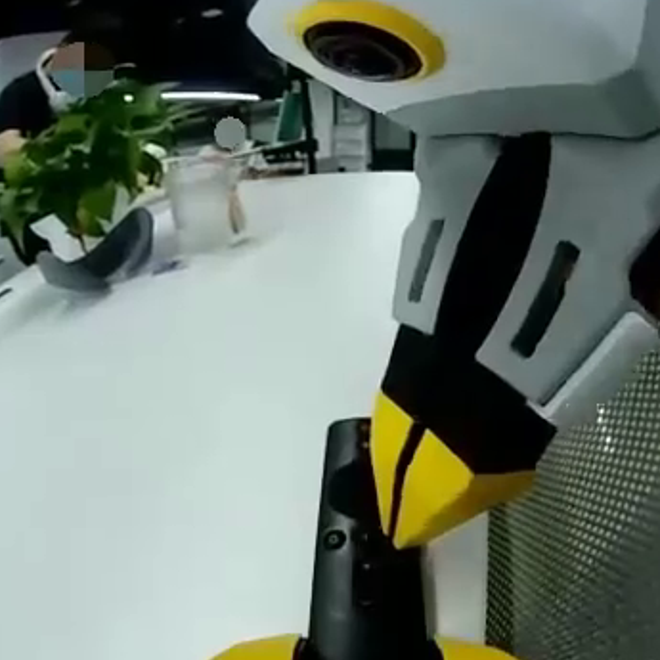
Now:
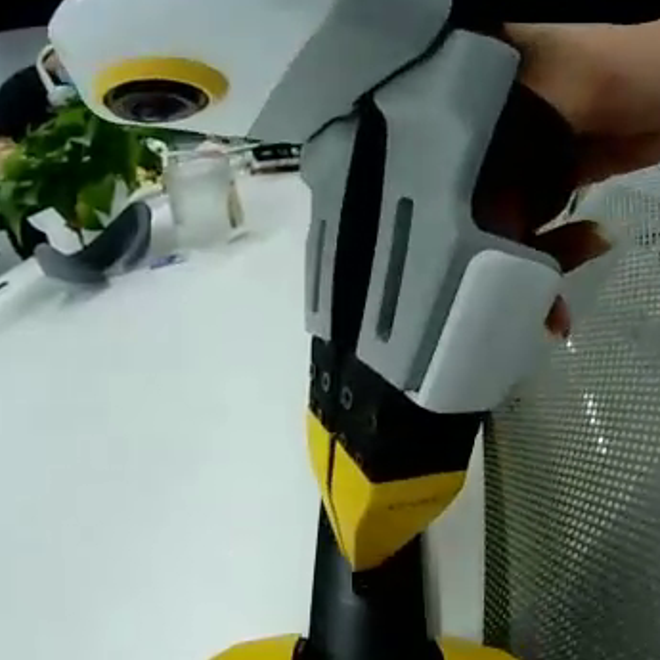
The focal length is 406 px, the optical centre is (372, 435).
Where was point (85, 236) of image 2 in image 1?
[86, 243]
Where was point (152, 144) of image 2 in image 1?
[152, 150]
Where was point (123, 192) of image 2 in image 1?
[124, 198]
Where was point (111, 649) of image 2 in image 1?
[110, 655]
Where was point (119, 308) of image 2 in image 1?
[121, 315]
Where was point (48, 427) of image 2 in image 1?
[50, 435]
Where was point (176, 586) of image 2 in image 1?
[173, 593]
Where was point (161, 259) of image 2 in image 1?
[163, 265]
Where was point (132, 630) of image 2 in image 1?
[130, 636]
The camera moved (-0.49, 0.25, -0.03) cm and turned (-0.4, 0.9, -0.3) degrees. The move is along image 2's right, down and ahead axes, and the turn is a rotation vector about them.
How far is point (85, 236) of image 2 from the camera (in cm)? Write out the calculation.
Same point in image 1: (86, 243)
Lens distortion: too large to triangulate
Depth ≈ 41.7 cm
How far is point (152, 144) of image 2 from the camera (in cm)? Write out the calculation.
Same point in image 1: (152, 150)
Lens distortion: too large to triangulate
Depth ≈ 42.1 cm
